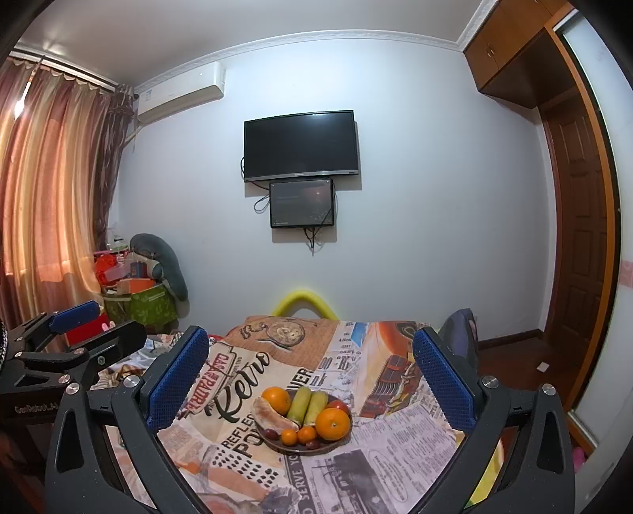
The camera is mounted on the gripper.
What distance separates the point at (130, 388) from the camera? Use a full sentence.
The point at (130, 388) has a depth from the camera of 0.06 meters.
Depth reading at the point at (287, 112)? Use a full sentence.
In camera coordinates, the point at (287, 112) has a depth of 1.43 meters.
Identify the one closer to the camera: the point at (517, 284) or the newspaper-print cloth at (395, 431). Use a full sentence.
Between the point at (517, 284) and the newspaper-print cloth at (395, 431), the one more in the foreground is the newspaper-print cloth at (395, 431).
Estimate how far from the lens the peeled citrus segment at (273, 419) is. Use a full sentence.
The distance between the lens and the peeled citrus segment at (273, 419) is 0.39 meters.
